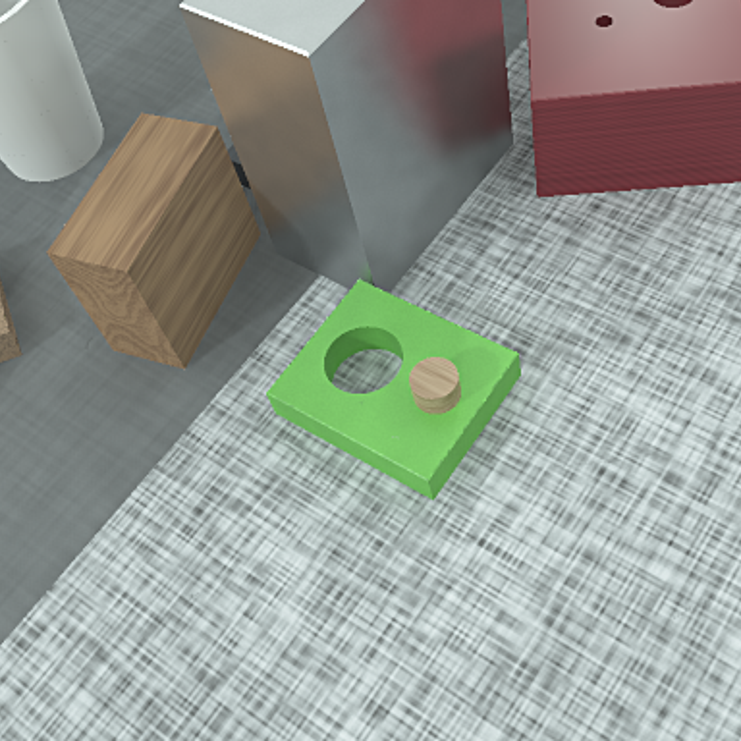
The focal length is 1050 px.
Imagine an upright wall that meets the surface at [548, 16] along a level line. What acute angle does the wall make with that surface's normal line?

0 deg

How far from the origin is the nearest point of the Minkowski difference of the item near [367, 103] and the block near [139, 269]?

0.01 m

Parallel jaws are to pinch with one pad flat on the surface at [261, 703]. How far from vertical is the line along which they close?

0 deg

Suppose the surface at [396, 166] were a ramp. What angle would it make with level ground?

90 deg

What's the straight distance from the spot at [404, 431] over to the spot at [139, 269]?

0.10 m

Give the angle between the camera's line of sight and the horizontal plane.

55 deg

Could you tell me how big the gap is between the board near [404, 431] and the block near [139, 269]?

0.04 m

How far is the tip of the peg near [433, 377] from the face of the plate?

0.01 m

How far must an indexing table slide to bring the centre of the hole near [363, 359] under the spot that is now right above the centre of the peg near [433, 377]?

0.03 m

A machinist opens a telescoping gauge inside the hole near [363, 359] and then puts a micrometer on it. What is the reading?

0.03 m

